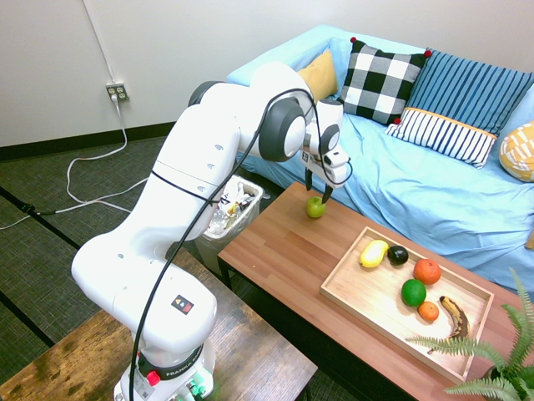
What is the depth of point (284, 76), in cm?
59.1
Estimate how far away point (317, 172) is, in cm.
108.7
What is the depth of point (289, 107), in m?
0.524
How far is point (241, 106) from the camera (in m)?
0.532
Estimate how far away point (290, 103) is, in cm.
53.6
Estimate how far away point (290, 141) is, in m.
0.528
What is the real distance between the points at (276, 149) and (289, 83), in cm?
14.9
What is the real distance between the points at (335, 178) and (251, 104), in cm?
53.8
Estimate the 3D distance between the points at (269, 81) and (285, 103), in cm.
9.0
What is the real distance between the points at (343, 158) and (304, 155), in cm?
17.1
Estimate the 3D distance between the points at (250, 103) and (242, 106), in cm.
1.5
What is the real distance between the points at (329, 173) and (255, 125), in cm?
55.5
